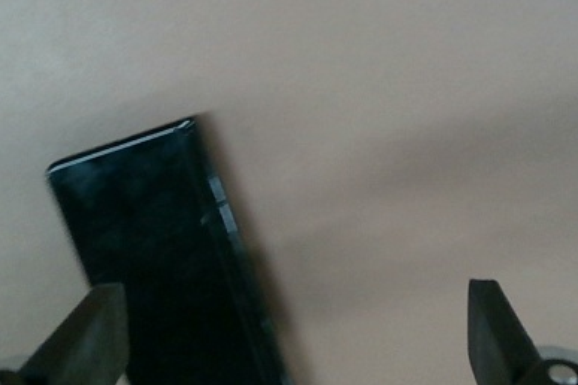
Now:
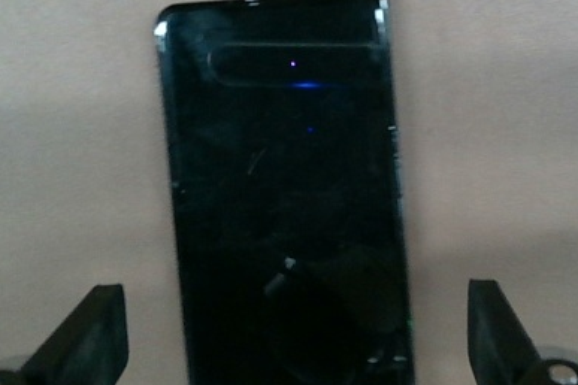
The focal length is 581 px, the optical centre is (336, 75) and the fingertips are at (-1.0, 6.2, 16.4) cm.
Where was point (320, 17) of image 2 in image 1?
[151, 148]
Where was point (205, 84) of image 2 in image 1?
[88, 210]
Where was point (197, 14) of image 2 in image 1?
[71, 165]
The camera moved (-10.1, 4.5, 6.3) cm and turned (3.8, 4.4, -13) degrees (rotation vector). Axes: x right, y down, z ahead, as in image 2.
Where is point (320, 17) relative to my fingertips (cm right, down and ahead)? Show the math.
In image 1: (151, 148)
Lens distortion: small
With the camera's turn undone = (151, 148) rotated by (-3.8, -4.4, 13) degrees = (82, 139)
Parallax in x = 82 - 320 = -238 px
Pixels from centre = 82 - 336 = -254 px
Depth = (focal length * move right - pixels from centre * move ahead) / parallax = (581 * (-10.1) - (-254) * 6.3) / (-238) = (-5868.1 - (-1600.2)) / (-238) = -4267.9 / (-238) = 17.9 cm
Right of the camera = (x - centre x) * depth / focal length = (320 - 336) * 17.9 / 581 = -0.5 cm
Down from the camera = (y - centre y) * depth / focal length = (17 - 75) * 17.9 / 581 = -1.8 cm
From the fingertips = (right, down, depth) - fingertips = (-0.5, -1.8, 17.9) - (-1.0, 6.2, 16.4) = (0.5, -8.0, 1.5) cm
Between the fingers? no
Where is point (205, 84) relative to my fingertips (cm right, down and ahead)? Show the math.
In image 1: (88, 210)
Lens distortion: small
With the camera's turn undone = (88, 210) rotated by (-3.8, -4.4, 13) degrees = (-1, 189)
Parallax in x = -1 - 205 = -206 px
Pixels from centre = -1 - 336 = -337 px
Depth = (focal length * move right - pixels from centre * move ahead) / parallax = (581 * (-10.1) - (-337) * 6.3) / (-206) = (-5868.1 - (-2123.1)) / (-206) = -3745 / (-206) = 18.2 cm
Right of the camera = (x - centre x) * depth / focal length = (205 - 336) * 18.2 / 581 = -4.1 cm
Down from the camera = (y - centre y) * depth / focal length = (84 - 75) * 18.2 / 581 = 0.3 cm
From the fingertips = (right, down, depth) - fingertips = (-4.1, 0.3, 18.2) - (-1.0, 6.2, 16.4) = (-3.1, -5.9, 1.8) cm
Between the fingers? no
